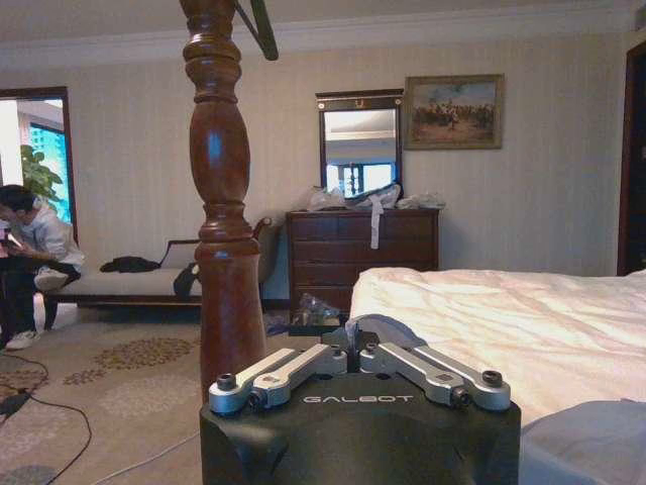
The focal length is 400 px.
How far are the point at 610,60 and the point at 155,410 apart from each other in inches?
162.21

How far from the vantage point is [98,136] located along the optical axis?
3736mm

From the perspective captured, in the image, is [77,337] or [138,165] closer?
[77,337]

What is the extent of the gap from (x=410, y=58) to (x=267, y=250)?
2.035 metres

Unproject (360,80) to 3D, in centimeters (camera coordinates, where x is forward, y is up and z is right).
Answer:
(344.8, 145.5, 31.2)

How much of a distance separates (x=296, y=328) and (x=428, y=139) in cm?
195.6

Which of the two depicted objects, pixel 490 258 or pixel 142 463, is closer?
pixel 142 463

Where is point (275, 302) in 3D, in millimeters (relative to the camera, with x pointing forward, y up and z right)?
(3628, -498, -454)

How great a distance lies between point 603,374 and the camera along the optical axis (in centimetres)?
56.5

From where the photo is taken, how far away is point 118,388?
6.669ft

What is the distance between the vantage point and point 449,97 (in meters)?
3.381

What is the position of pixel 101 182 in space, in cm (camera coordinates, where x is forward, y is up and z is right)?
(377.3, 62.5, -213.4)

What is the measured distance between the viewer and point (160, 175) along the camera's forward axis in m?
3.706

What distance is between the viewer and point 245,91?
11.659 ft

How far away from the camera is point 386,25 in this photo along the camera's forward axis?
3382 mm

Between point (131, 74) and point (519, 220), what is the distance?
372.9cm

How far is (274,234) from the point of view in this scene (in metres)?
3.208

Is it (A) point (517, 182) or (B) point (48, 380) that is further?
(A) point (517, 182)

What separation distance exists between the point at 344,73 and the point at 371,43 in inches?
13.12

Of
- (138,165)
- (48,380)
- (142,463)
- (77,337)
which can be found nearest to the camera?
(142,463)

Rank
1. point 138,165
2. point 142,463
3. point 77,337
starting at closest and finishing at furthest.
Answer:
point 142,463
point 77,337
point 138,165

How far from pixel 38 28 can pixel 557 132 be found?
4.555 meters

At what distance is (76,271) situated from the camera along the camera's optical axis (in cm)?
308.9
